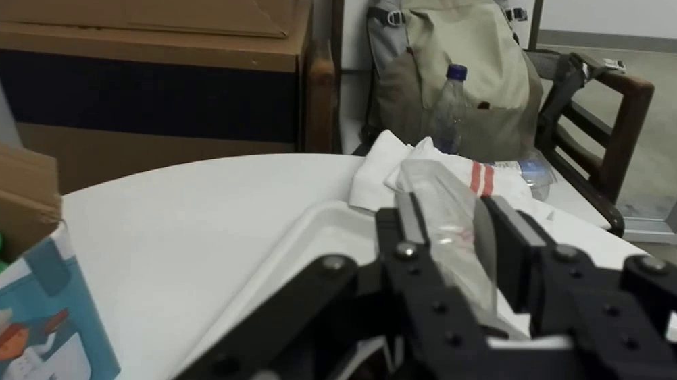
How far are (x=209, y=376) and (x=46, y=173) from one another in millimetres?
273

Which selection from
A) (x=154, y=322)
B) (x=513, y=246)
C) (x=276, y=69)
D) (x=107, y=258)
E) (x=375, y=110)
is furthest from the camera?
(x=375, y=110)

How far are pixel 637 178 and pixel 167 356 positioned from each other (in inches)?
85.97

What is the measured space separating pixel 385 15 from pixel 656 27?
7.821ft

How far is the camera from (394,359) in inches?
4.69

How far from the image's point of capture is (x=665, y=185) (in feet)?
6.65

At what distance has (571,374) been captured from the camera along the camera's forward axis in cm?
8.9

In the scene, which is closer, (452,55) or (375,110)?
(452,55)

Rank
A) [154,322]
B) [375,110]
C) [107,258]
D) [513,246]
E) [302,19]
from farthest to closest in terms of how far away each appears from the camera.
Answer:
1. [375,110]
2. [302,19]
3. [107,258]
4. [154,322]
5. [513,246]

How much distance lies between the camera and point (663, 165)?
2.16 metres

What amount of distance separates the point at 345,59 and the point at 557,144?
0.52 m

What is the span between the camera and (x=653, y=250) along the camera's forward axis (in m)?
1.74

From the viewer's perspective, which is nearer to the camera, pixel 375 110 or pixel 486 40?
pixel 486 40

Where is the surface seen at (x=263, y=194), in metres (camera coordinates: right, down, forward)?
(-0.088, 0.005, 0.588)

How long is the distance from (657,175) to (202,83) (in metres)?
2.01

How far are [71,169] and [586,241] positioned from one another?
3.207 feet

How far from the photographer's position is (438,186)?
0.583 feet

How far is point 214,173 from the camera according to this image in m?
0.62

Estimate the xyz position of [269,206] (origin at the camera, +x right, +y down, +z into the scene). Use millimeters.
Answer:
(-79, 18, 570)

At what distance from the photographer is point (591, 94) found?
1.00 meters

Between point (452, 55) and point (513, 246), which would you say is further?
point (452, 55)

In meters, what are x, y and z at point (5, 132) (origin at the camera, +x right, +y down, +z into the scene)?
(-0.635, -0.111, 0.968)

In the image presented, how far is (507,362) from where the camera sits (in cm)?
8.6
